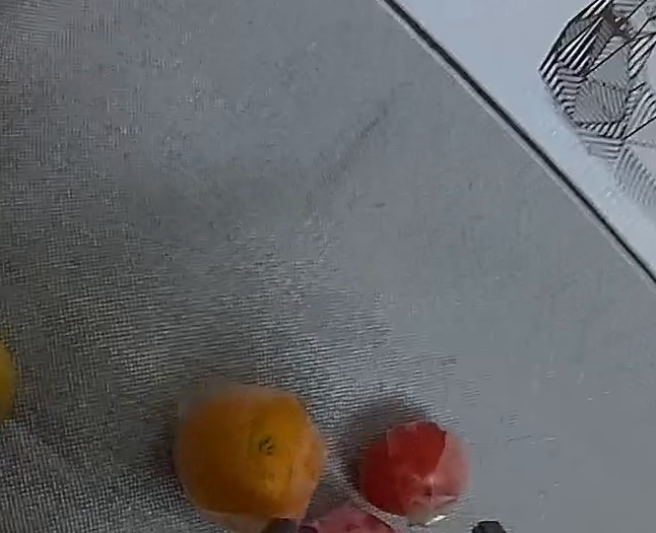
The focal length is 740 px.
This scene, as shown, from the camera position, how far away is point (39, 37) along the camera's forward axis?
210 mm

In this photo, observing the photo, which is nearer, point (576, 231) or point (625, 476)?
point (625, 476)

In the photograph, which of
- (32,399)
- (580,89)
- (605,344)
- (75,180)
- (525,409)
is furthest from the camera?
(580,89)

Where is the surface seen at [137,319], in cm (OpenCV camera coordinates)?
(-5.5, 1.4, 20.6)

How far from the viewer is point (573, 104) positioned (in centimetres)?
32.2

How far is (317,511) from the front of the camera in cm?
21.4

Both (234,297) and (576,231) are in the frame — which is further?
(576,231)

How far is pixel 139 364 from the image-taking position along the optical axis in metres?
0.202

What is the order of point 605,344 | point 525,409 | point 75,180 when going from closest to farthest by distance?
point 75,180 → point 525,409 → point 605,344

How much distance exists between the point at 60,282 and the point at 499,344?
157mm

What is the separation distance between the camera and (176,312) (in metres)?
0.212

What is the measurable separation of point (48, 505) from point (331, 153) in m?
0.147

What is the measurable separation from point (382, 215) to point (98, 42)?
0.114 meters

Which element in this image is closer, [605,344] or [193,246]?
[193,246]

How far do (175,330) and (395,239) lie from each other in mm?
87

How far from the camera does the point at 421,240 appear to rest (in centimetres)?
26.2

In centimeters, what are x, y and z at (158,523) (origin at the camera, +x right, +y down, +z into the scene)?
(-4.8, 7.0, 19.1)

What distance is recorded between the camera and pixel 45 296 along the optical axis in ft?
0.641

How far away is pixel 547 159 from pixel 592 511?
0.494 ft

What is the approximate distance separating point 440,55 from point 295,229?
0.356ft

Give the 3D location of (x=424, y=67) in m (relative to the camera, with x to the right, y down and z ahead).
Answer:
(0.037, -0.081, 0.287)

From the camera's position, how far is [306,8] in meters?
0.264

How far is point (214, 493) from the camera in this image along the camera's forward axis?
17.6 cm
